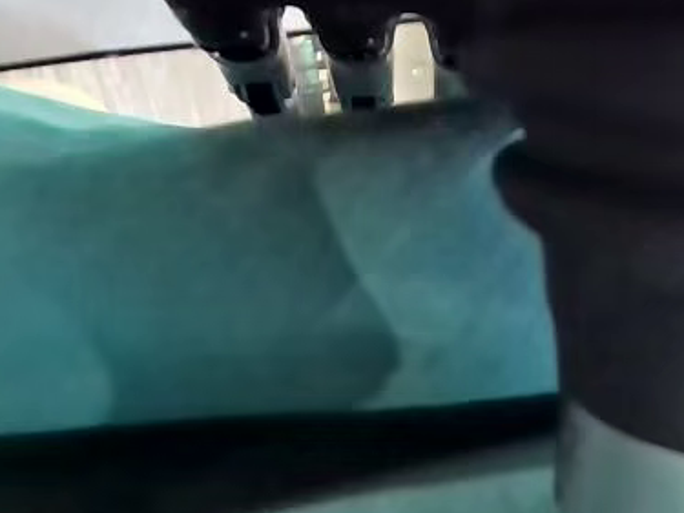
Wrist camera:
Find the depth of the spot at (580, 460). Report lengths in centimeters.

About 7.1 cm.

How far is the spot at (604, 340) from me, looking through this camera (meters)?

About 0.062 m.

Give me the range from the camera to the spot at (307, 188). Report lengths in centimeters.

About 11.2 cm.

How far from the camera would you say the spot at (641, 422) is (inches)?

About 2.4 in.

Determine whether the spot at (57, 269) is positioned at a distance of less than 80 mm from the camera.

No.

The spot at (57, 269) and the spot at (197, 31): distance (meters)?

About 0.055 m.

